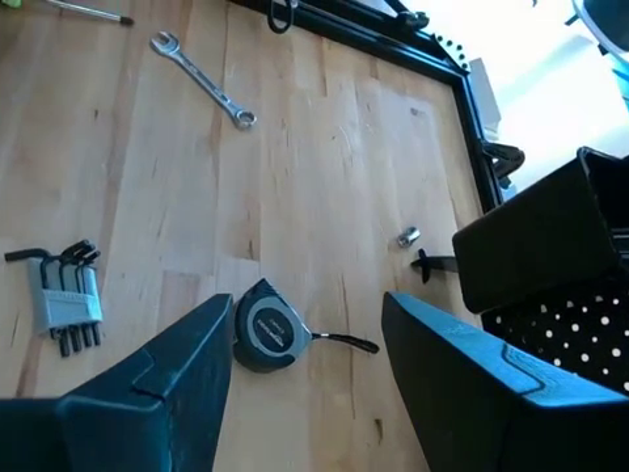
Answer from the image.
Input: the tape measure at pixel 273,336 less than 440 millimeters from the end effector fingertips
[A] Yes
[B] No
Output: A
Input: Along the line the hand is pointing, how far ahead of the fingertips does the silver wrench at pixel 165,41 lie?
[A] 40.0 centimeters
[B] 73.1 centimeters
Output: A
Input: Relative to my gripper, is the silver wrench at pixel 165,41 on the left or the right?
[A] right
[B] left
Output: B
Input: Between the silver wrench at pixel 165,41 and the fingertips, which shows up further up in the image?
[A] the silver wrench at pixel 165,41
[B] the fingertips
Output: A
